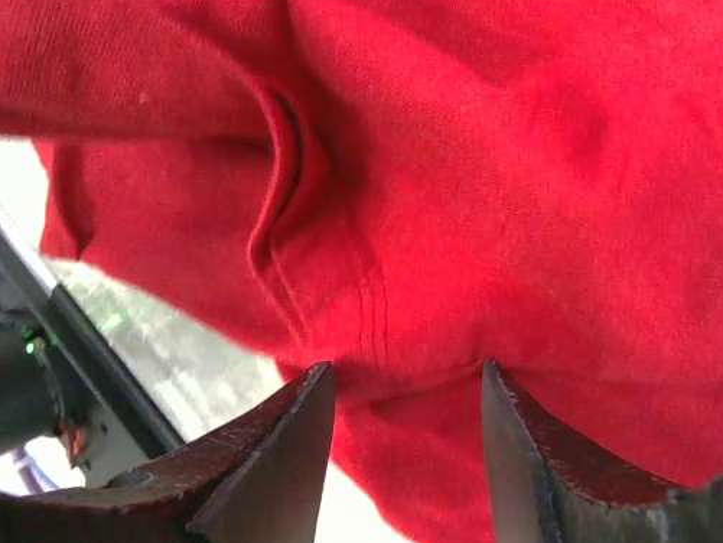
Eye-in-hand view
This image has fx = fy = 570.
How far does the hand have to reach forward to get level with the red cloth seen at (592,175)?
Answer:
About 0.3 inches along the axis.
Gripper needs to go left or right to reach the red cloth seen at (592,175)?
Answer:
Right.
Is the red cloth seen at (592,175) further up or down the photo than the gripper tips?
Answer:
The red cloth seen at (592,175) is further up in the photo.
